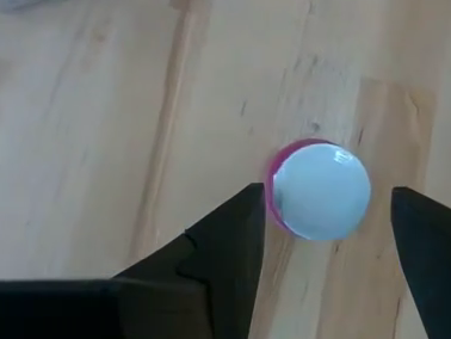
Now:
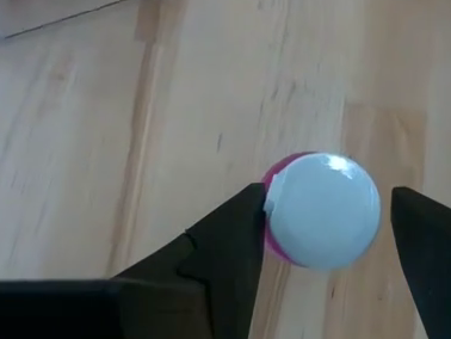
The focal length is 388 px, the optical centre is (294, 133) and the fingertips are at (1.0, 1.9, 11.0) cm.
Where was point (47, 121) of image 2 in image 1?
[88, 77]
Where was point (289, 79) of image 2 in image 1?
[311, 52]
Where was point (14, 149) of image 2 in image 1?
[58, 102]
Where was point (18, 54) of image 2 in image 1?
[64, 14]
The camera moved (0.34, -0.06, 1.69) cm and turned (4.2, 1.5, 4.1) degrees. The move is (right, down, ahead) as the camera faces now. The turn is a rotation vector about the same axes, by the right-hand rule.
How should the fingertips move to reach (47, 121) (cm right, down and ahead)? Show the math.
In image 1: (88, 77)
Lens distortion: small
Corrected for the turn = (88, 77) rotated by (-4.2, -1.5, -4.1) degrees = (74, 120)
Shift in x = 74 - 47 = 27 px
Pixels from centre = 74 - 294 = -220 px
Depth = (focal length * move right - pixels from centre * move ahead) / shift = (388 * 0.34 - (-220) * 1.69) / 27 = (131.92 - (-371.8)) / 27 = 503.72 / 27 = 18.7 cm
Right of the camera: about -12.1 cm
Down from the camera: about -0.6 cm
Offset = (right, down, depth) - fingertips = (-12.1, -0.6, 18.7) - (1.0, 1.9, 11.0) = (-13.1, -2.5, 7.7) cm
Between the fingers? no
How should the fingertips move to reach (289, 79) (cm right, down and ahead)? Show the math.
In image 1: (311, 52)
Lens distortion: small
Corrected for the turn = (311, 52) rotated by (-4.2, -1.5, -4.1) degrees = (296, 81)
Shift in x = 296 - 289 = 7 px, too small to triangulate
Depth: about 19.8 cm
Right of the camera = (x - centre x) * depth / focal length = (289 - 294) * 19.8 / 388 = -0.3 cm
Down from the camera = (y - centre y) * depth / focal length = (79 - 133) * 19.8 / 388 = -2.8 cm
Offset = (right, down, depth) - fingertips = (-0.3, -2.8, 19.8) - (1.0, 1.9, 11.0) = (-1.3, -4.7, 8.8) cm
Between the fingers? no
